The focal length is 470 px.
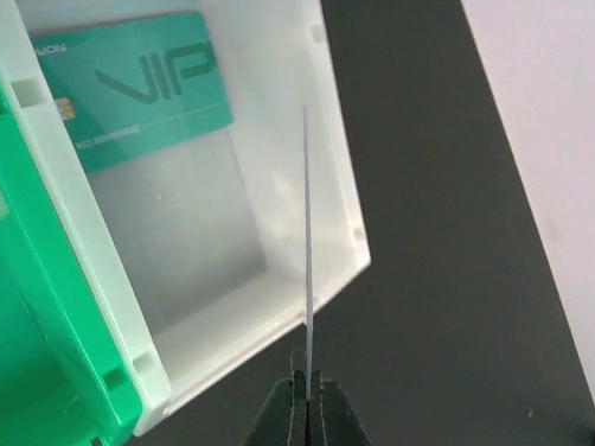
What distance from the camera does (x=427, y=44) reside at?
0.366 metres

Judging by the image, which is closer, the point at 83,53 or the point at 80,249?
the point at 80,249

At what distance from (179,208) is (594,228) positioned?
1.518 feet

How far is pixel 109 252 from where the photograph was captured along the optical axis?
5.61 inches

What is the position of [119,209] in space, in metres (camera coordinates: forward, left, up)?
(0.220, 0.084, 0.006)

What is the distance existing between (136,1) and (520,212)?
45.5 centimetres

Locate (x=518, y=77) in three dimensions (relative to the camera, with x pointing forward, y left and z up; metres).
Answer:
(0.422, -0.201, 0.132)

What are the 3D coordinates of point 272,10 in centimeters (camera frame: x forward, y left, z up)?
(19.4, 1.0, 8.8)

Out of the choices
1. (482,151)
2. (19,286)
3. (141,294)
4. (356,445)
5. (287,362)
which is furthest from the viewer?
(482,151)

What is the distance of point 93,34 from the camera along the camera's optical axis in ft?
0.622

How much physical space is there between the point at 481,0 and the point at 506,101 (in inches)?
3.98

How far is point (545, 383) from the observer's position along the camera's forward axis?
0.615m

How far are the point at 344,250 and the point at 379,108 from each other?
15.0cm

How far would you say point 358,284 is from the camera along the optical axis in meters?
0.342

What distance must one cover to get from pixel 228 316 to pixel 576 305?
561 millimetres

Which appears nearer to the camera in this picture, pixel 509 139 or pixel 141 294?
pixel 141 294

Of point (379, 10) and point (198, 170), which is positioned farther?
point (379, 10)

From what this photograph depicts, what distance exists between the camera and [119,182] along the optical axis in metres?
0.217

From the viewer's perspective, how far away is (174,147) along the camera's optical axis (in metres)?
0.233

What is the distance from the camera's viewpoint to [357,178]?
1.082 ft

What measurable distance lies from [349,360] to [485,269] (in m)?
0.201

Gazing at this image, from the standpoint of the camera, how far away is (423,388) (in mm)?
414

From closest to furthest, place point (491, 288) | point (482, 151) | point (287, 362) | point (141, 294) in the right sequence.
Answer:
1. point (141, 294)
2. point (287, 362)
3. point (482, 151)
4. point (491, 288)
